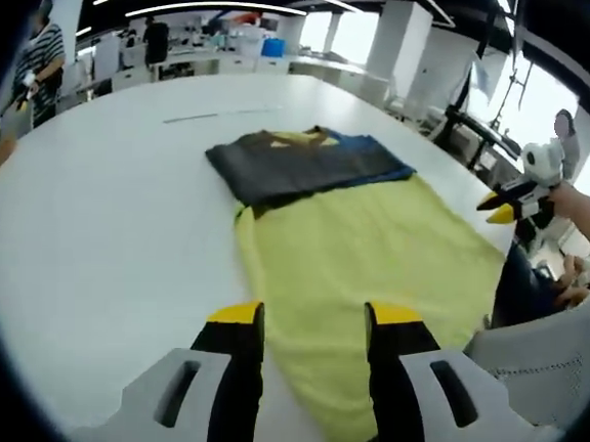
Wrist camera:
How far from the camera would you say the yellow template sheet at x=376, y=258 is? Tell me briefly. -> Looks like 21 centimetres.
Is the folded garment at x=299, y=166 or point x=359, y=247 the nearer one? Tell me briefly. -> That's point x=359, y=247.
Which one's nearer, point x=451, y=85 or point x=323, y=40? Tell me briefly. -> I'd say point x=451, y=85.
